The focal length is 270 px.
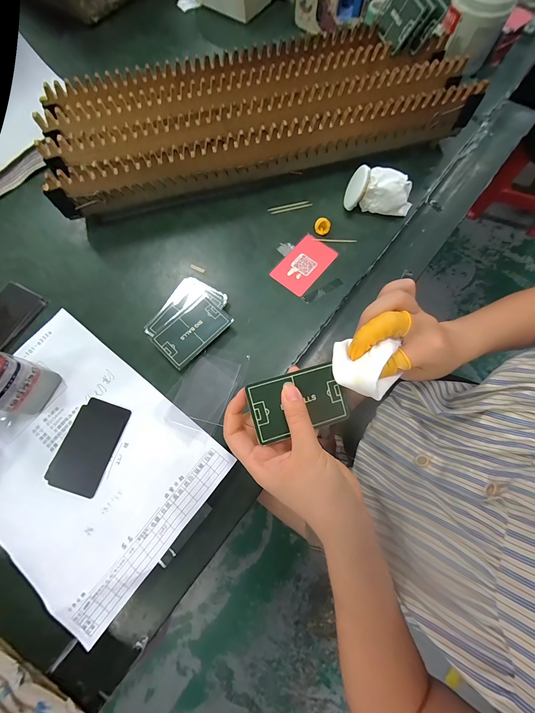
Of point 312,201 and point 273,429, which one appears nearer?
point 273,429

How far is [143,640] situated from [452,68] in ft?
2.530

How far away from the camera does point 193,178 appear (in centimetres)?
36.8

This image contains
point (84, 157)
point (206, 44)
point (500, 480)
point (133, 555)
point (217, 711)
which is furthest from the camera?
point (217, 711)

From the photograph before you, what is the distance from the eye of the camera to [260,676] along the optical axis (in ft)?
2.785

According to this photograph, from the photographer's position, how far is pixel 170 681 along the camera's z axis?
0.847m

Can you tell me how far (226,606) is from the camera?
897 mm

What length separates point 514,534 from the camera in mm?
195

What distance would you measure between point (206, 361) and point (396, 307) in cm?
21.5

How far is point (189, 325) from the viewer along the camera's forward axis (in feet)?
1.089

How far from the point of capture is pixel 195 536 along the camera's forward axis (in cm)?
29.2

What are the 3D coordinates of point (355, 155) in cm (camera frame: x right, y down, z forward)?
(12.7, -28.8, 39.3)

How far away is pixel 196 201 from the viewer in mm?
407

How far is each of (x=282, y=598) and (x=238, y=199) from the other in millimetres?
1148

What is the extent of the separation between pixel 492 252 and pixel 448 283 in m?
0.266

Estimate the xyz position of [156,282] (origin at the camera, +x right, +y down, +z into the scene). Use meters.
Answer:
(-0.149, -0.099, 0.367)

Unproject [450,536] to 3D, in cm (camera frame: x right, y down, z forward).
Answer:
(14.3, 14.1, 21.4)

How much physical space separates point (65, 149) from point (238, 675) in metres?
1.355

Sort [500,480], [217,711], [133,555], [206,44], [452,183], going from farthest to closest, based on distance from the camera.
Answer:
[217,711]
[206,44]
[452,183]
[133,555]
[500,480]

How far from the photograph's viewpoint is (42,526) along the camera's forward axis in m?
0.280

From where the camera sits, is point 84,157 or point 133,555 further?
point 84,157

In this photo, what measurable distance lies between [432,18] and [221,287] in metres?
0.455

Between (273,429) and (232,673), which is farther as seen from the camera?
(232,673)
